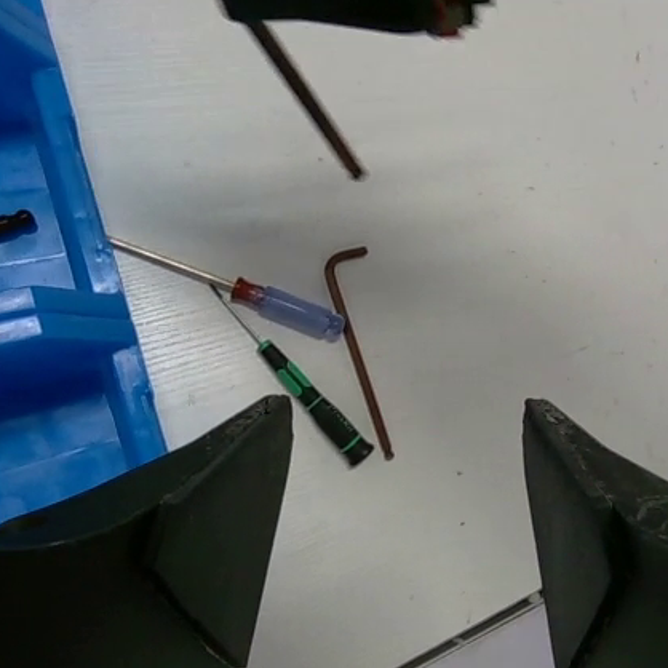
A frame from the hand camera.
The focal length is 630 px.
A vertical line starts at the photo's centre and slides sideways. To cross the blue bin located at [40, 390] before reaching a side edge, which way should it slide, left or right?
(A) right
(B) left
B

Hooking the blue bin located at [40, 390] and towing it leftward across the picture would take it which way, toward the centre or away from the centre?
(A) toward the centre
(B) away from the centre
B

